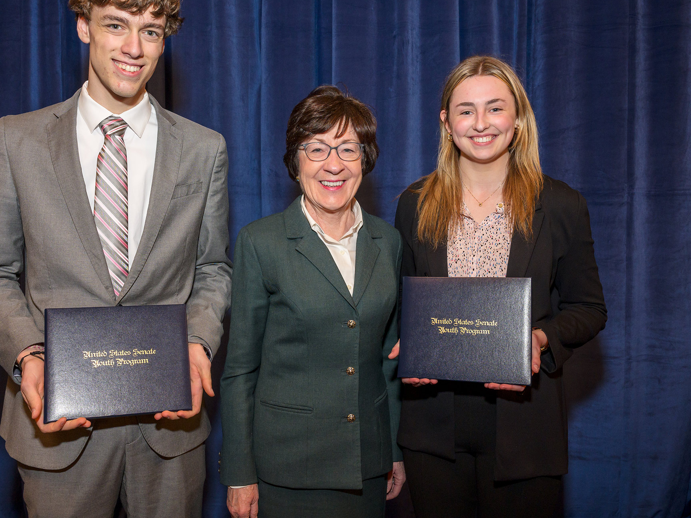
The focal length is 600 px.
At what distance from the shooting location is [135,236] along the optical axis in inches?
60.6

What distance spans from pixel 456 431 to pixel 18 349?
1.16 metres

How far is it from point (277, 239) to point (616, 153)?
191 cm

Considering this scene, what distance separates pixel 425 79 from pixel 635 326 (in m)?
1.53

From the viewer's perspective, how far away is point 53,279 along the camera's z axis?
1.48 metres

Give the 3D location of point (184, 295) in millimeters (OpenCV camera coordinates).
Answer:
(-443, 99, 1631)

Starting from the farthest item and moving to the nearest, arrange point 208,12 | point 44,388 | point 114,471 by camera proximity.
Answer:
point 208,12 > point 114,471 > point 44,388

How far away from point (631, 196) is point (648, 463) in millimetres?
1286

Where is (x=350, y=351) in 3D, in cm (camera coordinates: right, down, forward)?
(1, 25, 164)

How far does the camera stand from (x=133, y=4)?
1.47 meters

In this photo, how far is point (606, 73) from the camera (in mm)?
2796

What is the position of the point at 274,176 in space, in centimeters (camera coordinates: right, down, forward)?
(-32, -37, 266)

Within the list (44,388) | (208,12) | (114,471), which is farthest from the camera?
(208,12)

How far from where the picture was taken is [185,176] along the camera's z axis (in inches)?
63.0

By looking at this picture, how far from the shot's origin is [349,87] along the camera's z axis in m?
2.68

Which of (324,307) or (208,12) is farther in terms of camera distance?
(208,12)

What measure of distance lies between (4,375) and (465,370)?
2.11 m

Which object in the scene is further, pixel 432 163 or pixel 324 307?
pixel 432 163

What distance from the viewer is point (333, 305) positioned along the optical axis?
5.32 feet

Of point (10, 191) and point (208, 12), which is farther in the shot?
point (208, 12)

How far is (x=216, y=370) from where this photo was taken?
2.74 m

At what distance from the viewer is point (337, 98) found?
1.68m

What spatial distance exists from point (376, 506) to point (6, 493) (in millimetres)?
1871
